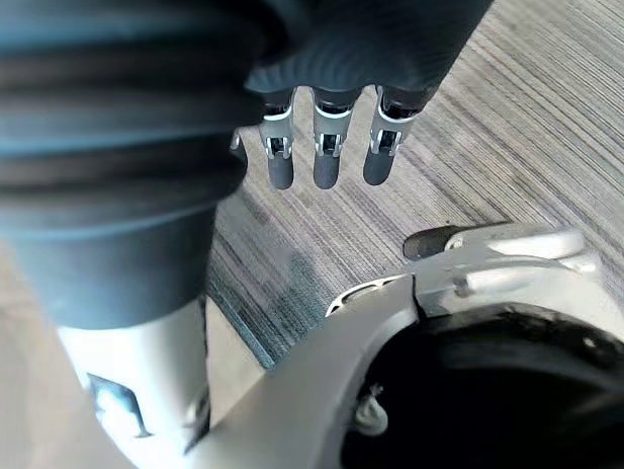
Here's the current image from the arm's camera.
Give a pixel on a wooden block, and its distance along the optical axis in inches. I'd need a view that shows the wooden block, and this one doesn't.
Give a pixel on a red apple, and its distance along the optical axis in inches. I don't see a red apple.
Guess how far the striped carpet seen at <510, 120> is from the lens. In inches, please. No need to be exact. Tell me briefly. Measured from the camera, the striped carpet seen at <510, 120> is 22 in away.
